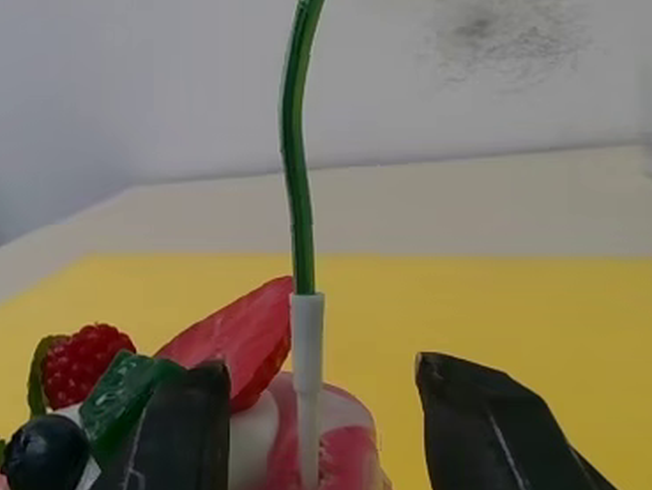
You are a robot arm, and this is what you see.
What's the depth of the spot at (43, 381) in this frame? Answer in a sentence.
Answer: Seen from the camera, the spot at (43, 381) lies at a depth of 12.4 centimetres.
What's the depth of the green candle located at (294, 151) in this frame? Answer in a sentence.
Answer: The depth of the green candle located at (294, 151) is 11.0 centimetres.
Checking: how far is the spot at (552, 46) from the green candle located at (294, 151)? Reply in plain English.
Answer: Straight-line distance, the spot at (552, 46) to the green candle located at (294, 151): 52.9 centimetres.
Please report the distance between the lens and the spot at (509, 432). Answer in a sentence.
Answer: Measured from the camera, the spot at (509, 432) is 7.4 centimetres away.
